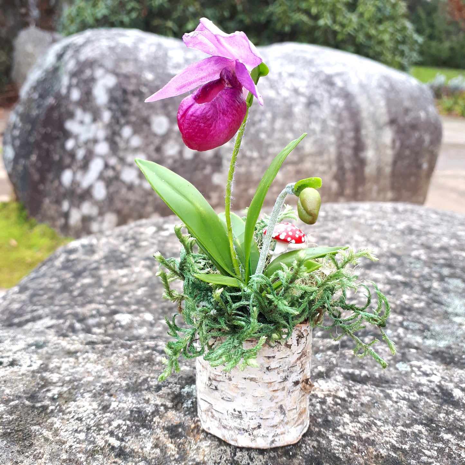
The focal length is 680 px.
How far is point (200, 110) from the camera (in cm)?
31.1
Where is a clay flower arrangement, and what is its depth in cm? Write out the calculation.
Pixel: (249, 265)
Endpoints: (204, 18), (282, 444)
Span in pixels = √((282 − 204)² + (444 − 18)²) = 433 px
Real span ≈ 23.2 cm
Depth = focal length × real span / span in pixels = 680 × 23.2 / 433 = 36.4 cm
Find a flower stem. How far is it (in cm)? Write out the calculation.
Pixel: (230, 191)
Endpoints: (236, 273), (247, 108)
Span in pixels = √((247 − 236)² + (273 − 108)²) = 165 px
Real span ≈ 8.5 cm
Depth = focal length × real span / span in pixels = 680 × 8.5 / 165 = 35.0 cm
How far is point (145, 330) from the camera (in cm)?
48.5
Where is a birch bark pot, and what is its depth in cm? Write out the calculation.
Pixel: (259, 395)
Endpoints: (204, 429), (309, 364)
Span in pixels = √((309 − 204)² + (429 − 364)²) = 123 px
Real span ≈ 6.8 cm
Depth = focal length × real span / span in pixels = 680 × 6.8 / 123 = 37.6 cm
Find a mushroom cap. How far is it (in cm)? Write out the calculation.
Pixel: (288, 234)
Endpoints: (264, 228), (306, 238)
Span in pixels = √((306 − 264)² + (238 − 228)²) = 43 px
Real span ≈ 2.4 cm
Depth = focal length × real span / span in pixels = 680 × 2.4 / 43 = 38.0 cm
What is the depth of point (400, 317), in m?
0.499
